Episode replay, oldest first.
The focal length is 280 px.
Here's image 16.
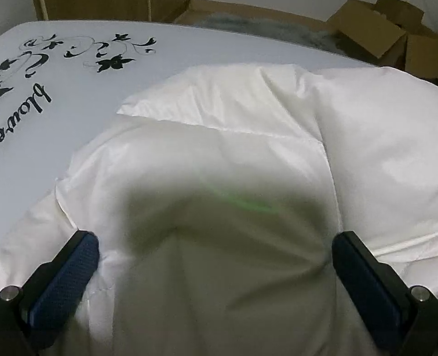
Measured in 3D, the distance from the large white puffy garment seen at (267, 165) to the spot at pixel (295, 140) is 0.030 meters.
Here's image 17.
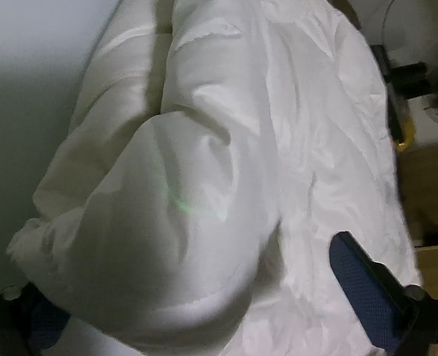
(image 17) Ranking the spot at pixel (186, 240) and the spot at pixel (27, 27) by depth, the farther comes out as the spot at pixel (27, 27).
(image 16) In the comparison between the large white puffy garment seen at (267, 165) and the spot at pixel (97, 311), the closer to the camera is the spot at pixel (97, 311).
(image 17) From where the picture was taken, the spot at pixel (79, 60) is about 0.114 meters away.
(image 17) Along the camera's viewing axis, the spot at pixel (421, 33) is 1.270 meters out.
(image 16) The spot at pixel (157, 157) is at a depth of 0.167 meters.
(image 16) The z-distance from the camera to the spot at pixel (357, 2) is 0.884 meters.
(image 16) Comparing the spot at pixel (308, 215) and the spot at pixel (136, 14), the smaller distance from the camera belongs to the spot at pixel (308, 215).
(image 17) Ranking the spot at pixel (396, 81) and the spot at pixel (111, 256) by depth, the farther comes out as the spot at pixel (396, 81).
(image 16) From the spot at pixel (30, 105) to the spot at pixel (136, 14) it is 0.818 meters.
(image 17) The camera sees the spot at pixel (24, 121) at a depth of 0.095 meters.
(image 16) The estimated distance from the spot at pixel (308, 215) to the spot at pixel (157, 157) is 0.097 meters.
